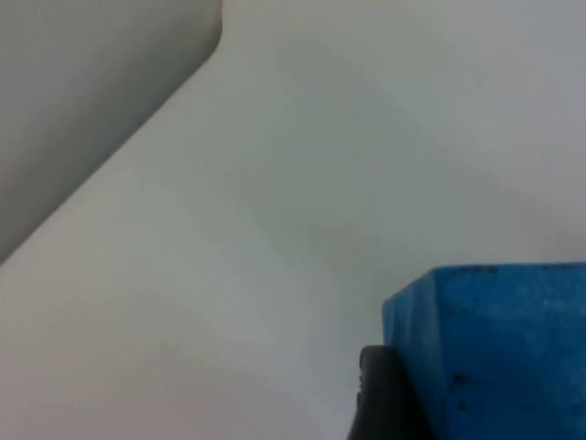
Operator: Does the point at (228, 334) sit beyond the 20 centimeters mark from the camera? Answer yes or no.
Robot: yes
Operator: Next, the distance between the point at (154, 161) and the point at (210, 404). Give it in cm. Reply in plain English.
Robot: Roughly 15.3 centimeters.
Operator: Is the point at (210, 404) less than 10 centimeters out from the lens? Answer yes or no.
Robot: no
